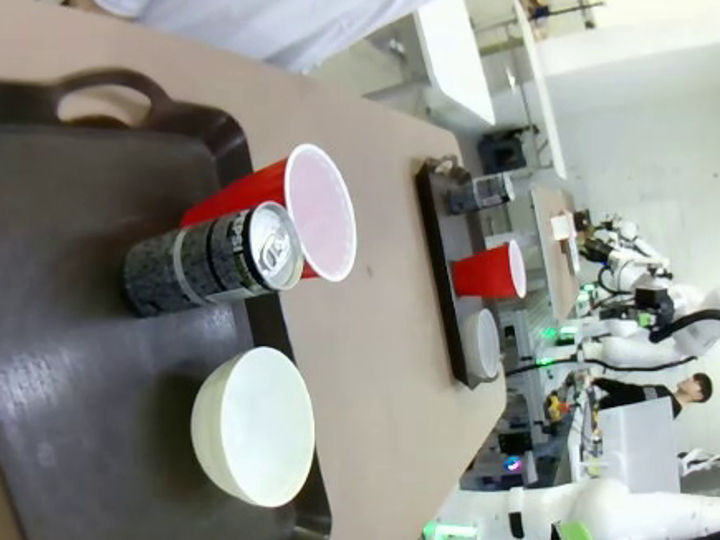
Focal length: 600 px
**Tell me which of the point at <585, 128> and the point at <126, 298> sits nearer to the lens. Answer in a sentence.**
Comparing the point at <585, 128> with the point at <126, 298>, the nearer to the camera is the point at <126, 298>.

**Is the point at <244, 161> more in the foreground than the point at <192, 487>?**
Nope

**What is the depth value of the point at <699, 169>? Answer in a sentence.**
The point at <699, 169> appears at a camera distance of 4342 mm.

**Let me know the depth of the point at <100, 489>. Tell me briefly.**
The depth of the point at <100, 489> is 338 mm.

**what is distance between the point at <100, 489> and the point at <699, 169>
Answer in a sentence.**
distance from the point at <100, 489> to the point at <699, 169> is roughly 5060 mm

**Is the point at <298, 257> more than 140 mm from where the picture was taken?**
Yep

